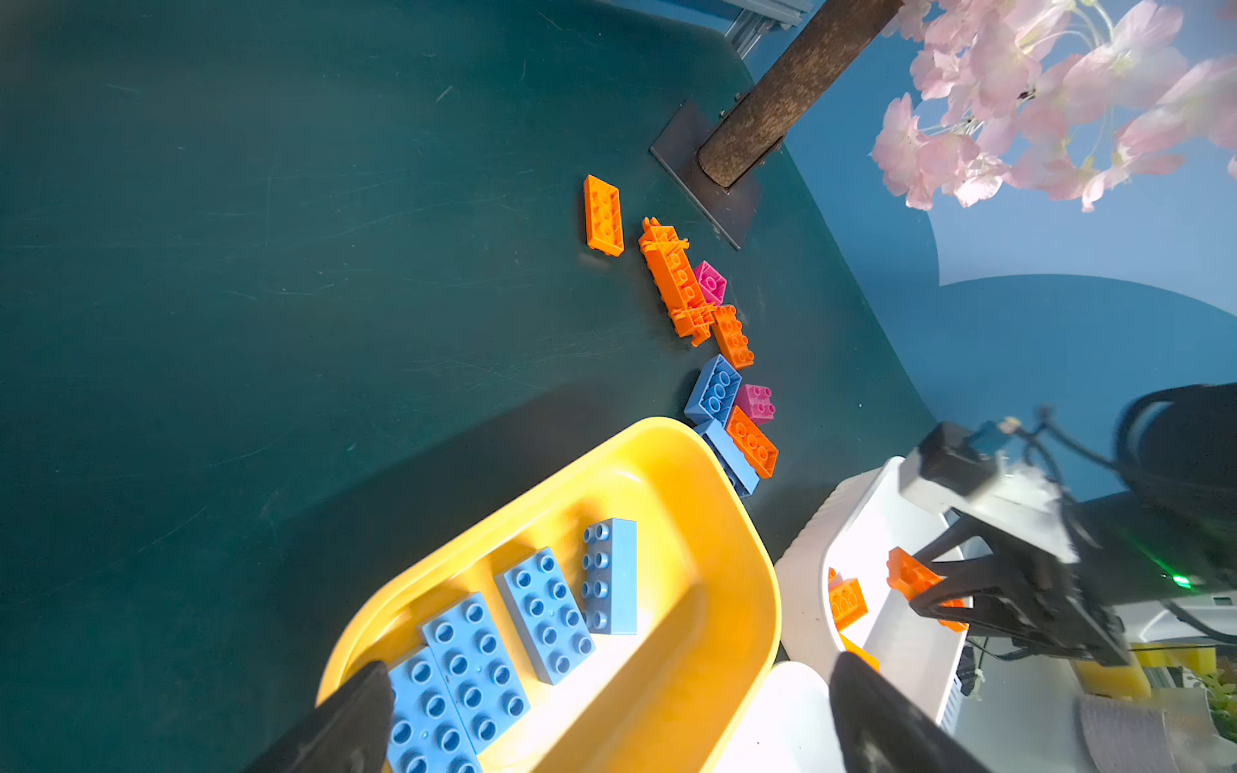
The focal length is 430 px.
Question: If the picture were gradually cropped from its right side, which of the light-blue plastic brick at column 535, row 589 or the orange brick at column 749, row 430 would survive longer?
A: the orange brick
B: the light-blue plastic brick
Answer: B

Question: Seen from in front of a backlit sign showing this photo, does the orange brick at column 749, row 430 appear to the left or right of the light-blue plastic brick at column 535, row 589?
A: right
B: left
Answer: A

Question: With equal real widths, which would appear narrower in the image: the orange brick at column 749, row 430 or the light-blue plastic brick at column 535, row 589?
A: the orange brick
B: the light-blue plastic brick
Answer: A

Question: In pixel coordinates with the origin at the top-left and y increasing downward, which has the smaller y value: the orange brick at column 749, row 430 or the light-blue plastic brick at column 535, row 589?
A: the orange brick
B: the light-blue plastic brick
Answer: A

